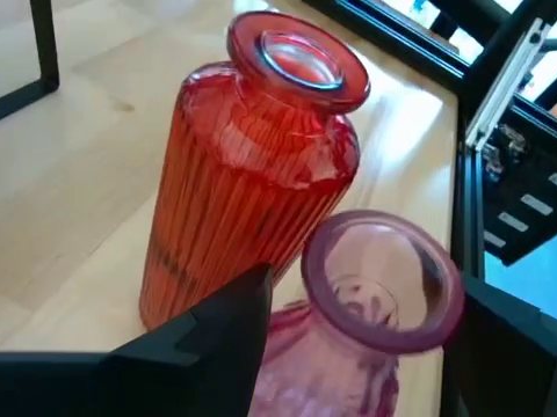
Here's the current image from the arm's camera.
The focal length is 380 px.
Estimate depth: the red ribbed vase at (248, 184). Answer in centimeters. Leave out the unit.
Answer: 8.6
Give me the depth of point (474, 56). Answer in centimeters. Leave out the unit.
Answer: 55.5
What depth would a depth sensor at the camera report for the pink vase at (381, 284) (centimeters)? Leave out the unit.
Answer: 8.3
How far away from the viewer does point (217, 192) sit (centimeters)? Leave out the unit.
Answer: 9.0
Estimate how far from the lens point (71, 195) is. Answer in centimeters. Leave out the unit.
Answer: 19.7
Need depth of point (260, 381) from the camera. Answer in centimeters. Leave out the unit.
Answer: 9.2
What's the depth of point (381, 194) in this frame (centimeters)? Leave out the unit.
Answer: 28.2
